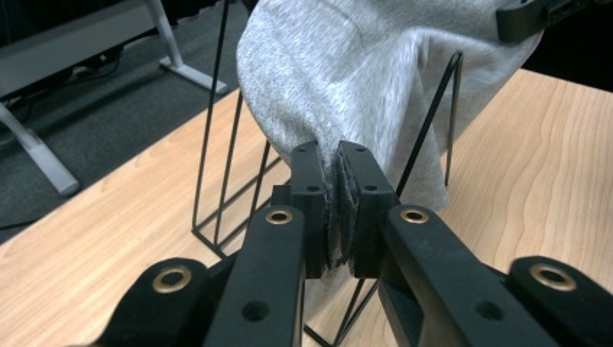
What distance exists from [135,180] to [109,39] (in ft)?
4.595

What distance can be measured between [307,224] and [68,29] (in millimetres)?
1637

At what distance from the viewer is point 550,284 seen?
0.056 meters

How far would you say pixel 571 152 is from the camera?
0.337 metres

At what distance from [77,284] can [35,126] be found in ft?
5.326

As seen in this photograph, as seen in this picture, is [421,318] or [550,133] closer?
[421,318]

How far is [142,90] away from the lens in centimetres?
160.9

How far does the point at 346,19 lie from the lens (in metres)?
0.159

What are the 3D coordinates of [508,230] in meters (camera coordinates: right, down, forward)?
(0.180, 0.051, 0.278)

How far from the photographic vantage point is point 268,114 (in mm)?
133

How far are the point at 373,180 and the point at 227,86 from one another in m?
1.587

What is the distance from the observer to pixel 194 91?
5.182 feet

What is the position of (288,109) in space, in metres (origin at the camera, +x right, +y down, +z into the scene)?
(-0.007, -0.026, 0.127)

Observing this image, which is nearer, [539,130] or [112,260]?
[112,260]

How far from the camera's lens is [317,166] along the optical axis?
97 mm

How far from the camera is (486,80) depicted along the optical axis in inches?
6.91

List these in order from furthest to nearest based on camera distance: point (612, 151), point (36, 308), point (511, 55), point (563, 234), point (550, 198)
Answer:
point (612, 151)
point (550, 198)
point (563, 234)
point (36, 308)
point (511, 55)
